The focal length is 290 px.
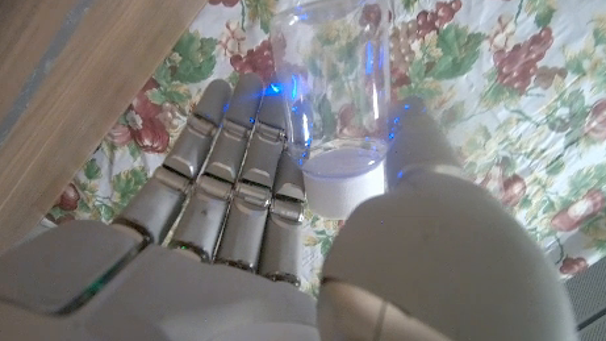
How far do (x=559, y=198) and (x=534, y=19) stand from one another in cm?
30.2

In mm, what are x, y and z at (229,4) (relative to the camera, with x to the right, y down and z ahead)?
(-115, -232, 458)

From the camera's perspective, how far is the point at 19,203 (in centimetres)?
36.6

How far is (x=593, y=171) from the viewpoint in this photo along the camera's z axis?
578 mm

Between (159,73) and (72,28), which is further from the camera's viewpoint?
(159,73)

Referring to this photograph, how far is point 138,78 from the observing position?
1.394 ft

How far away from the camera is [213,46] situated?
470mm

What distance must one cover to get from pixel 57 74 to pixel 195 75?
244 mm

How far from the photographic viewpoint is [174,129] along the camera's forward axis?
0.500 m

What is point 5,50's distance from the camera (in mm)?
181

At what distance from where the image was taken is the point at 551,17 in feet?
1.636

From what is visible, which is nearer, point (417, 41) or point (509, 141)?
point (417, 41)

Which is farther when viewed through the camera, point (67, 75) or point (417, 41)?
point (417, 41)

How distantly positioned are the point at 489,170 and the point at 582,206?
0.207 m

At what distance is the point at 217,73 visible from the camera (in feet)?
1.578

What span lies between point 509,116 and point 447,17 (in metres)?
0.189

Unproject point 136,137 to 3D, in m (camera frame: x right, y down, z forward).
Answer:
(-0.296, -0.053, 0.498)

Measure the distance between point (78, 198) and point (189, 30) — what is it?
35.9 cm

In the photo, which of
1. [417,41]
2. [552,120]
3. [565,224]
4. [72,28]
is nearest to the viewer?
[72,28]

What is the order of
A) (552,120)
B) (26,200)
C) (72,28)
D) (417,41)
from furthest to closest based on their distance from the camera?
(552,120) > (417,41) > (26,200) > (72,28)

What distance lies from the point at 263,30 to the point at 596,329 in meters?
1.430

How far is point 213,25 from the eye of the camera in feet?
1.517

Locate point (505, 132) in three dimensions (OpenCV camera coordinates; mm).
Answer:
(342, -58, 545)
